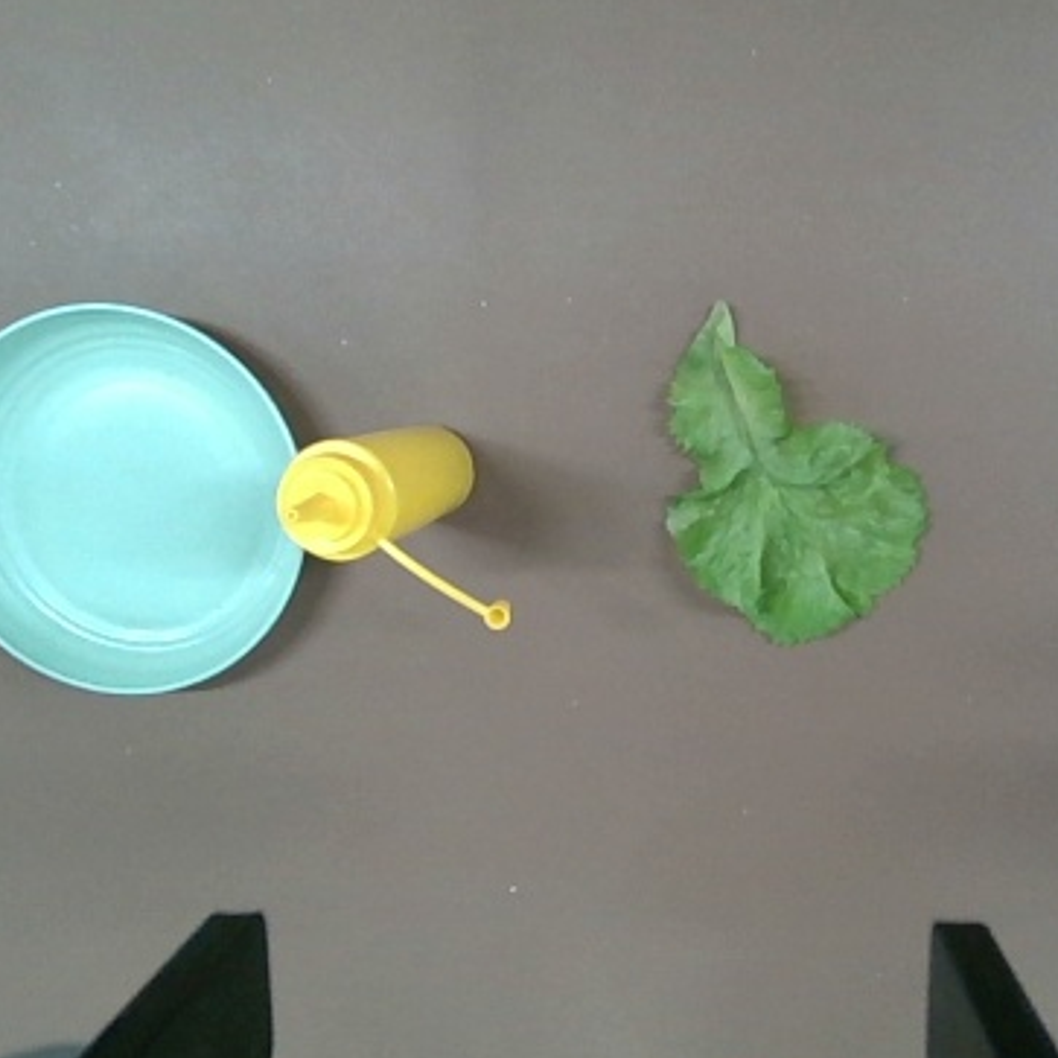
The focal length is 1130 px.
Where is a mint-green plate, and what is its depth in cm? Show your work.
Location: (109, 456)
Edges: (95, 303), (125, 693)
Size in the image = sqrt((125 - 95)^2 + (693 - 303)^2) = 391 px
Physical size ≈ 19.8 cm
Depth = focal length * physical size / size in the image = 1130 * 19.8 / 391 = 57.2 cm
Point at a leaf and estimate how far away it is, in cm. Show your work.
Location: (802, 523)
Edges: (672, 409), (882, 594)
Size in the image = sqrt((882 - 672)^2 + (594 - 409)^2) = 280 px
Physical size ≈ 14.1 cm
Depth = focal length * physical size / size in the image = 1130 * 14.1 / 280 = 56.9 cm
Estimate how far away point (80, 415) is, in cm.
57.6
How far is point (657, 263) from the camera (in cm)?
55.7
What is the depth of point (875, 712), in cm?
58.7
